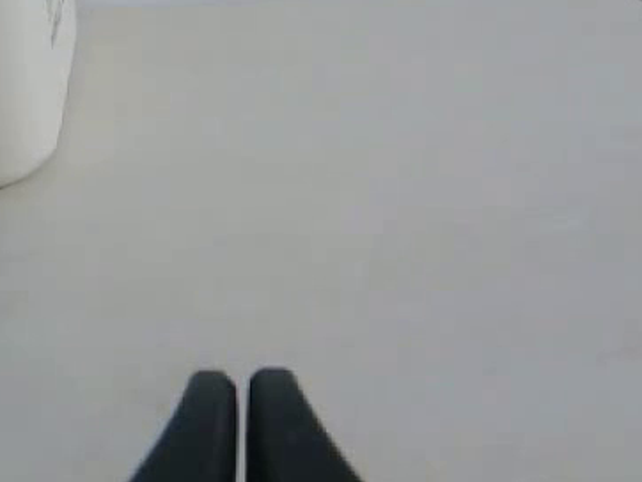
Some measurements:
real distance the spot at (x=579, y=41) to the spot at (x=130, y=41) (cm): 30.5
the spot at (x=554, y=128) compared to the spot at (x=203, y=45), nearer: spot at (x=554, y=128)
camera depth of the spot at (x=607, y=110) (cm): 52.5
measured distance the spot at (x=501, y=204) to the spot at (x=203, y=45) (cm): 25.3
far object the spot at (x=13, y=9) vs the spot at (x=579, y=41): spot at (x=579, y=41)
